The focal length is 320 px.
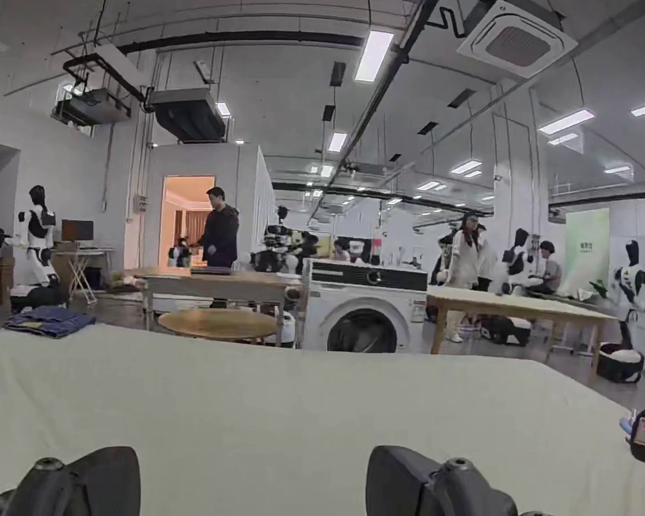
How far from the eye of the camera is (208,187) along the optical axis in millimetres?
6341

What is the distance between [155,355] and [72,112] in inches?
235.18

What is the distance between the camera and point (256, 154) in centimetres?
630.2

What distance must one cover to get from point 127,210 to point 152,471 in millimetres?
6144

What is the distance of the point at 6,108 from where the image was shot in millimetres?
2636

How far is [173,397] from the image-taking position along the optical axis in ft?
1.69

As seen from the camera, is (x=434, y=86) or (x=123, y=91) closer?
(x=123, y=91)

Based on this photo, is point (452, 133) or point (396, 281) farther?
point (452, 133)

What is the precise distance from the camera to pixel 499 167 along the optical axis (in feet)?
20.94

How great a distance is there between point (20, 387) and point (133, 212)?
605.5 cm

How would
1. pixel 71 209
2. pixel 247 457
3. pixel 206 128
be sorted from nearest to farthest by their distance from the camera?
pixel 247 457
pixel 71 209
pixel 206 128

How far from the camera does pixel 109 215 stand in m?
5.10

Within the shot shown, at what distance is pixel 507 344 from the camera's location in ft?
12.74

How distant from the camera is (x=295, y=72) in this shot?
6.78 metres

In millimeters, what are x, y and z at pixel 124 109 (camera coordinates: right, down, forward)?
(-3526, -3015, 4846)

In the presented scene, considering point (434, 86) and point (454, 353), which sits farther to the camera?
point (434, 86)

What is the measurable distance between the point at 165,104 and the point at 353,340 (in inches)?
198.31

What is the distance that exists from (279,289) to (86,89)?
549.5 cm

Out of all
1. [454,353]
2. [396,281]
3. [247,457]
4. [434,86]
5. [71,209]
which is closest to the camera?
[247,457]

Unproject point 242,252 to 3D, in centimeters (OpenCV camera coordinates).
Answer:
(-160.9, -12.9, 628.8)

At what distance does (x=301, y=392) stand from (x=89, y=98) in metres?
5.85

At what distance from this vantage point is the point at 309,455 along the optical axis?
41.1 cm

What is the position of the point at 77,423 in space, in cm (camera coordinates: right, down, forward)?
(-37.2, 25.2, 33.8)
